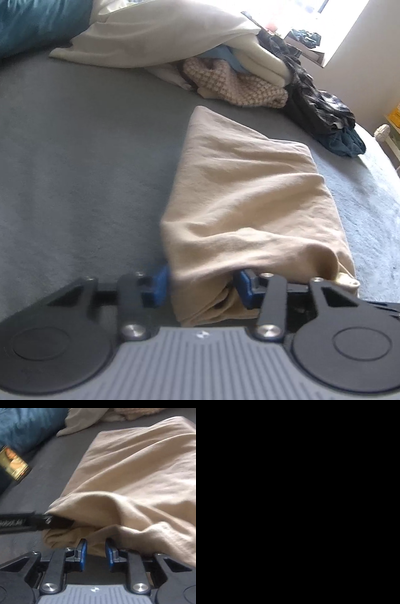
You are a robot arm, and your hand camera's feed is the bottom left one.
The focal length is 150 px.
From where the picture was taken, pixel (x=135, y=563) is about 0.074 m away.
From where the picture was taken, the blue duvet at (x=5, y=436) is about 0.517 m away.
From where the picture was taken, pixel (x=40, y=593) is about 0.051 m away.
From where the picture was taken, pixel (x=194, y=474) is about 0.151 m away.
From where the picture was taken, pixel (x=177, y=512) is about 0.135 m away.
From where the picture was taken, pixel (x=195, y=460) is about 0.159 m away.
